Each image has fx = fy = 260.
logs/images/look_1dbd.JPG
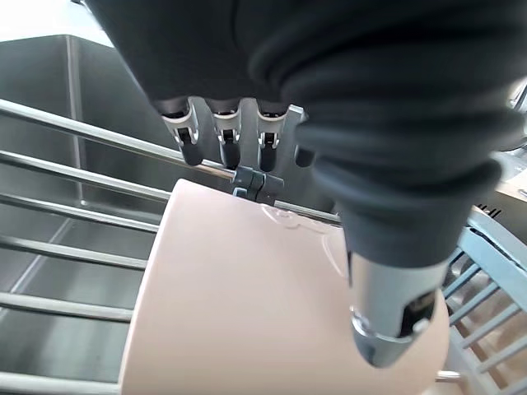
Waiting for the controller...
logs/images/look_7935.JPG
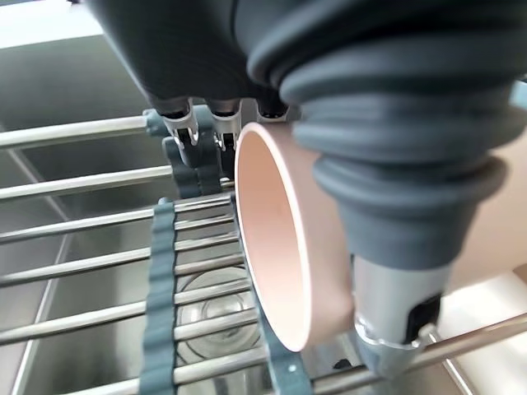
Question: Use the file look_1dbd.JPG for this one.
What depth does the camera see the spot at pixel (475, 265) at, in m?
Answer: It's 0.198 meters away.

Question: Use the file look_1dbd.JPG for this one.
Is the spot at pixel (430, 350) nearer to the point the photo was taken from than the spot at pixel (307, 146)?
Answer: No

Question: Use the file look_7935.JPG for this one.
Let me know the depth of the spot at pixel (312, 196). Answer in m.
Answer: 0.071 meters.

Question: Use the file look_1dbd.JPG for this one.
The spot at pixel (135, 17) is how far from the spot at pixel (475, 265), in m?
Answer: Roughly 0.250 meters.

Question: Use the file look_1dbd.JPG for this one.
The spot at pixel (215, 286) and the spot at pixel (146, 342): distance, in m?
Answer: Around 0.026 meters.

